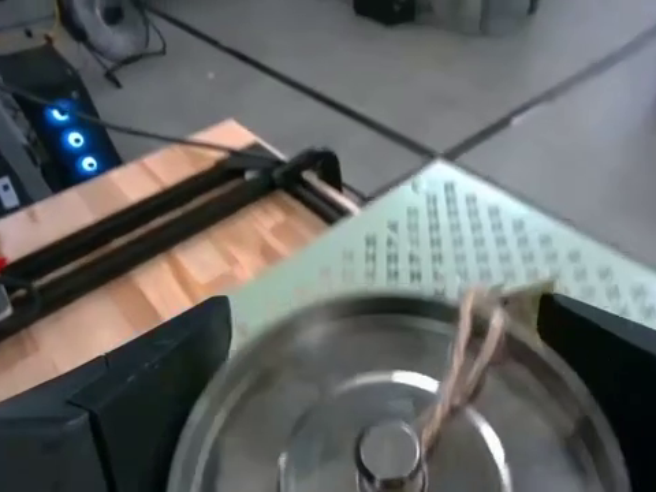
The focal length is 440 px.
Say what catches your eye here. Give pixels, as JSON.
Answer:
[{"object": "silvery metal holder", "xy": [390, 409]}]

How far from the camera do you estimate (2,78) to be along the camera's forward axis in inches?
67.59

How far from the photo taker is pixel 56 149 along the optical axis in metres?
1.81

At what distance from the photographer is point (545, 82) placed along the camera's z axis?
2.38 m

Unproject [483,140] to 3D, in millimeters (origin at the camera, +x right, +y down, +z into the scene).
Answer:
(730, -498, 2040)

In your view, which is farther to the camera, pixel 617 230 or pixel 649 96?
pixel 649 96

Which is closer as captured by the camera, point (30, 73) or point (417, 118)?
point (30, 73)

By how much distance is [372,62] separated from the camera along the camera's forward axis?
2719 mm

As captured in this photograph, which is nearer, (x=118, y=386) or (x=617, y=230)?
(x=118, y=386)

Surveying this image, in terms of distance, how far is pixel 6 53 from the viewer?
1.89 metres

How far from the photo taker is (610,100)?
2.18 meters

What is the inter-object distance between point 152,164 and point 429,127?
1784 millimetres

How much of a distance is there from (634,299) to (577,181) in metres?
1.84

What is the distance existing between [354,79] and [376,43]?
1.753 feet

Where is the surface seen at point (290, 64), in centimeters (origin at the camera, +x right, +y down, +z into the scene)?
(-23.1, -113.2, 278.1)

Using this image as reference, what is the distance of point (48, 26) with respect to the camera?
130.31 inches

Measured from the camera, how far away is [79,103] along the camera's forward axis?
5.855 feet

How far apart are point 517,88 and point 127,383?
8.777 ft
